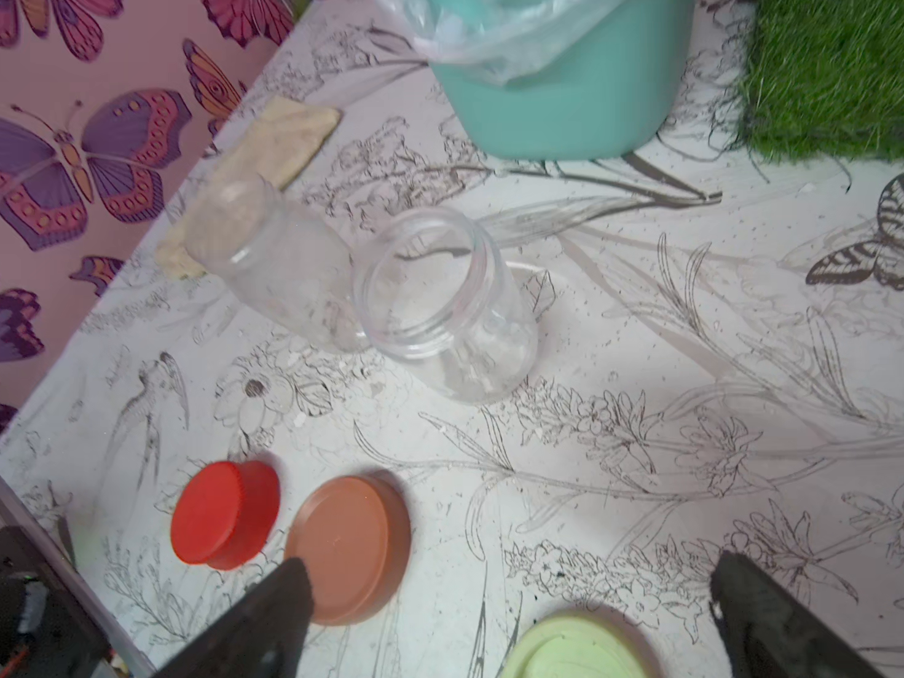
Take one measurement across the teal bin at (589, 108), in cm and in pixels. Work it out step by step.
Actual size ≈ 17.2 cm
Opposite edges: (467, 132), (688, 47)
Apparent size = √((688 − 467)² + (132 − 47)²) = 237 px
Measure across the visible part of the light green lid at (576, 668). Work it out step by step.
Actual size ≈ 6.9 cm
Opposite edges: (504, 668), (643, 668)
Apparent size = 643 − 504 = 139 px
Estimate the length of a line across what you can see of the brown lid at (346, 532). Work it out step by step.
Actual size ≈ 8.2 cm
Opposite edges: (326, 483), (378, 609)
Apparent size = √((378 − 326)² + (609 − 483)²) = 136 px
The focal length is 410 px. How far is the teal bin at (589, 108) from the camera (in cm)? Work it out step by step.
Depth = focal length × actual size / apparent size = 410 × 17.2 / 237 = 29.8 cm
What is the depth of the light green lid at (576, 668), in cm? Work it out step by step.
Depth = focal length × actual size / apparent size = 410 × 6.9 / 139 = 20.4 cm
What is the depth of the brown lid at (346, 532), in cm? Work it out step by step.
Depth = focal length × actual size / apparent size = 410 × 8.2 / 136 = 24.7 cm
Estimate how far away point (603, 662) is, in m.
0.207
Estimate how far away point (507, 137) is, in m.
0.337
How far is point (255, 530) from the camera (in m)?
0.296
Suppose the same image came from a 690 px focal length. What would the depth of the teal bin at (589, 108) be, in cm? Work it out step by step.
Depth = focal length × actual size / apparent size = 690 × 17.2 / 237 = 50.1 cm
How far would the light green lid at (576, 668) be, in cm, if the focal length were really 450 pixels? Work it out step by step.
Depth = focal length × actual size / apparent size = 450 × 6.9 / 139 = 22.3 cm
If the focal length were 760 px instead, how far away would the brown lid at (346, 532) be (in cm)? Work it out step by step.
Depth = focal length × actual size / apparent size = 760 × 8.2 / 136 = 45.8 cm
